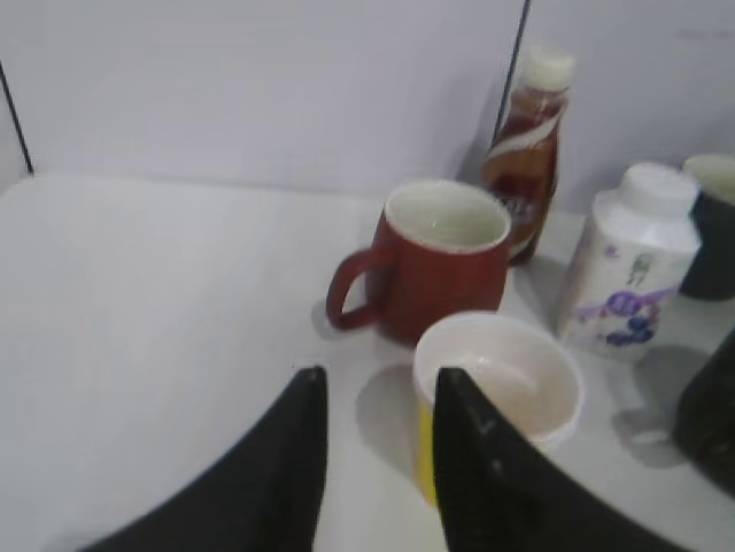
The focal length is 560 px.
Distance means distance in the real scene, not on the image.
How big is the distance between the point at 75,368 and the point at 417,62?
1.063ft

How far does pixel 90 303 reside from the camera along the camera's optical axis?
1.195 feet

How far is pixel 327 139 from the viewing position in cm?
48.4

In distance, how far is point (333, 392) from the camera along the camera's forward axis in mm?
325

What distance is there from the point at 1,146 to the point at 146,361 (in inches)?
10.18

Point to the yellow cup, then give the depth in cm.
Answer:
(500, 381), 27.1 cm

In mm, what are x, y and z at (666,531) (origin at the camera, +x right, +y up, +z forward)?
(145, -133, 276)

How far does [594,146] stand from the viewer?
1.604ft

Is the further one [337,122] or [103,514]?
[337,122]

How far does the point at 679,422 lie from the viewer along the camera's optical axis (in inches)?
11.38

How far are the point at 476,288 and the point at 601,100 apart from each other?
9.49 inches

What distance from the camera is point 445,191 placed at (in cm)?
37.1

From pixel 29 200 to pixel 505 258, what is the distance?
368 millimetres

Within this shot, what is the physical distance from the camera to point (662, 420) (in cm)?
33.2

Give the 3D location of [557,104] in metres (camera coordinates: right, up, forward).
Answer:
(0.127, 0.102, 0.379)

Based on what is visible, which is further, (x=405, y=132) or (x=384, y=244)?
(x=405, y=132)

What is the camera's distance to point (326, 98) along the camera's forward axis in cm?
46.4

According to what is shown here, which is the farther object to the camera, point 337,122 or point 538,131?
point 337,122
